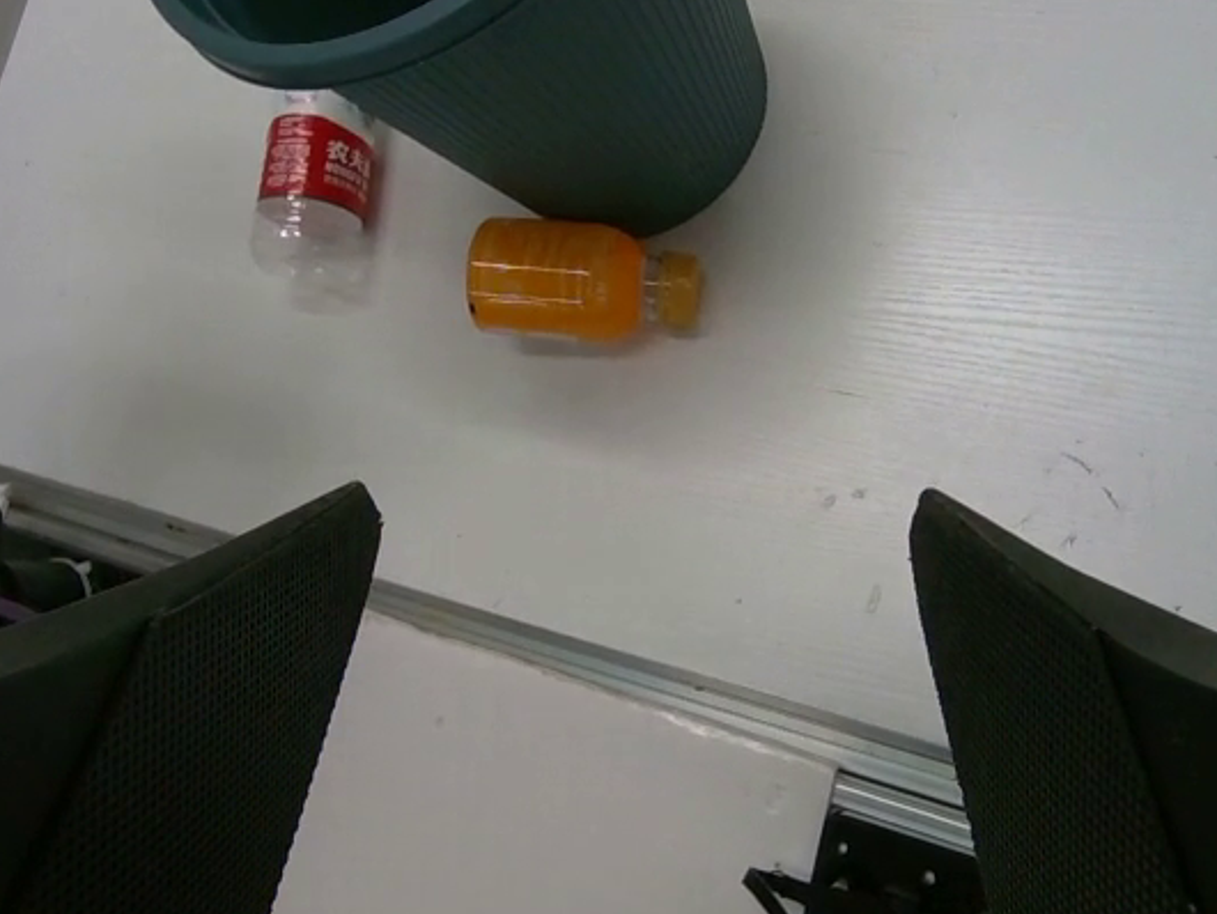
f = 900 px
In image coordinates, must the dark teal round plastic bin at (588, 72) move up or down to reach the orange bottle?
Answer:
down
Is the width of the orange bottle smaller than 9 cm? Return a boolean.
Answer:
True
